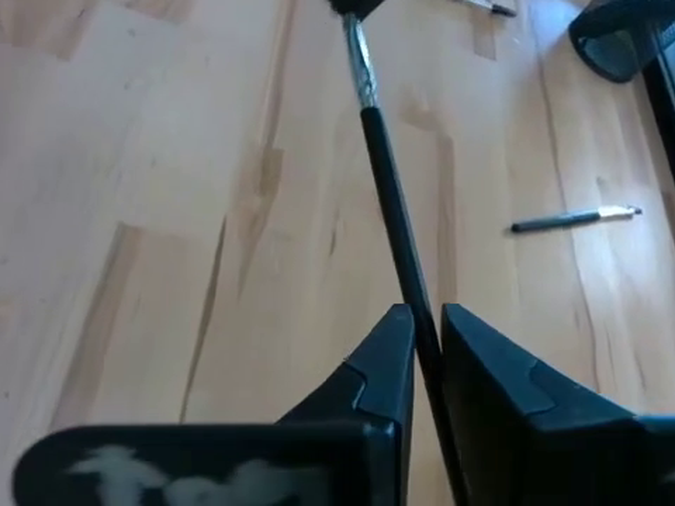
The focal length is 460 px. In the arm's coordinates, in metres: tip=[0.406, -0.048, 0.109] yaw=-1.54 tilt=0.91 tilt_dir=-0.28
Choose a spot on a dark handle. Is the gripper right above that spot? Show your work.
Dark handle: at (394, 231)
Where the gripper would land: (316, 407)
Gap right in the picture ≈ -0.012 m (measured parallel to the ground, though from here the point appears right of the landing spot)
Gap up in the picture ≈ 0.022 m
Picture right, in the arm's axes = (cos(yaw), sin(yaw)) = (cos(-1.54), sin(-1.54)) = (0.031, -1.000)
Picture up, in the arm's axes = (-sin(yaw), cos(yaw)) = (1.000, 0.031)
Move = gap right * picture right + gap up * picture up = -0.012 * (0.031, -1.000) + 0.022 * (1.000, 0.031) = (0.022, 0.013) m
Goal = tip + move = (0.406, -0.048) + (0.022, 0.013) = (0.428, -0.035) m
Length of the move = sqrt(0.022^2 + 0.013^2) = 0.026 m
Lined up (within 0.02 m)? 0.026 >= 0.02, so no
